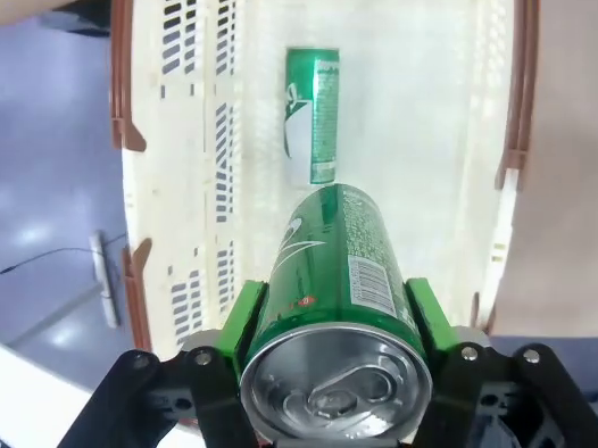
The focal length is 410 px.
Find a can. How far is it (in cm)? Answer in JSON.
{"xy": [313, 67], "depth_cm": 35.8}
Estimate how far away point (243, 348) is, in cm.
10.6
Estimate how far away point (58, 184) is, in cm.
162.8
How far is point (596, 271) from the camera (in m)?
0.369
